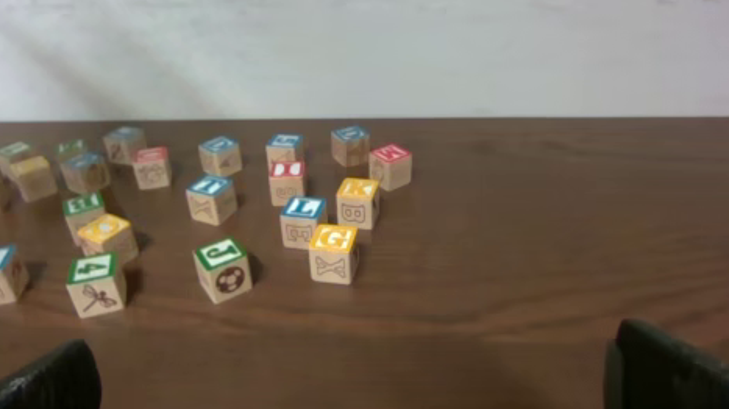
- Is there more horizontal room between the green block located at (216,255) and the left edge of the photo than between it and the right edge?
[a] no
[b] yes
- a
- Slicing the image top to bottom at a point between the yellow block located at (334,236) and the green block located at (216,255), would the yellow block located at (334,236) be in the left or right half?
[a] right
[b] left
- a
